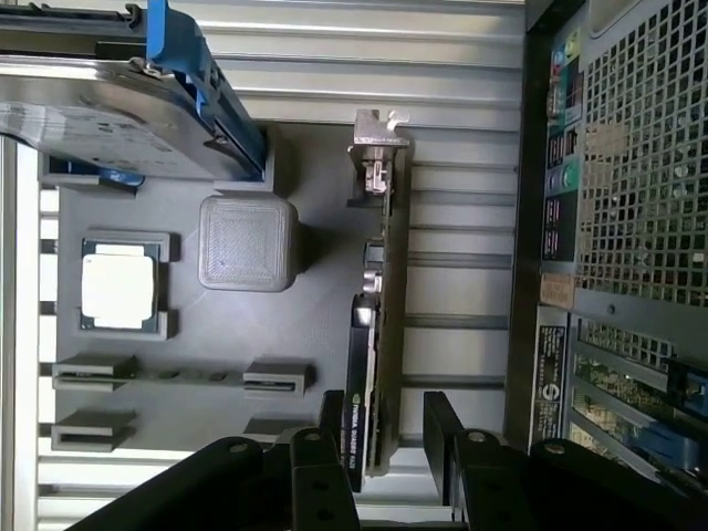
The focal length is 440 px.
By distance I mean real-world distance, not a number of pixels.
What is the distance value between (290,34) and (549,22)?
0.15 m

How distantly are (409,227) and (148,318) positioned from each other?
0.17 metres

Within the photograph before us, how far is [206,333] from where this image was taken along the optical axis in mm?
271

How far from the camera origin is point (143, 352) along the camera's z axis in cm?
27.1

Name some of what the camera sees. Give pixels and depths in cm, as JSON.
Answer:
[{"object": "grey block", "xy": [247, 245], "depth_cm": 13.2}, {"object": "gpu", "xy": [376, 322], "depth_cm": 19.9}, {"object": "square silver CPU chip", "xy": [116, 285], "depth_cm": 25.5}, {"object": "grey holder tray", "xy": [221, 365], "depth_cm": 27.2}]

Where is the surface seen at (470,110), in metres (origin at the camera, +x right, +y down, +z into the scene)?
(0.073, -0.101, 0.273)

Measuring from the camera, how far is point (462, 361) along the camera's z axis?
0.919ft

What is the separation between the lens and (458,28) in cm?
27.1

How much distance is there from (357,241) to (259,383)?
102mm

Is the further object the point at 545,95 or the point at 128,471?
the point at 128,471

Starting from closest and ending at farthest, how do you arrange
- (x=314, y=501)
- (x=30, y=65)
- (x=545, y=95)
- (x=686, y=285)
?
(x=314, y=501)
(x=30, y=65)
(x=686, y=285)
(x=545, y=95)

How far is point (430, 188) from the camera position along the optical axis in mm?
275

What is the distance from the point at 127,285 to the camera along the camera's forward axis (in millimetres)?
255

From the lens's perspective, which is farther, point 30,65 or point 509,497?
point 30,65

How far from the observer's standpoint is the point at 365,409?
20.1 cm

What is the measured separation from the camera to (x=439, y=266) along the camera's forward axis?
0.911 ft

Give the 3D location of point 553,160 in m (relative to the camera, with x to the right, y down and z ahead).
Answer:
(0.113, -0.062, 0.246)

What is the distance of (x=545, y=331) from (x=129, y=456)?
10.78 inches
